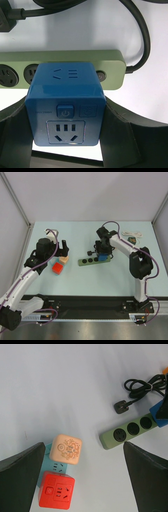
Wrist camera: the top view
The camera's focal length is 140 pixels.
the blue cube socket adapter near (66, 103) width estimate: 0.06 meters
depth at the blue cube socket adapter near (66, 103): 0.10 meters
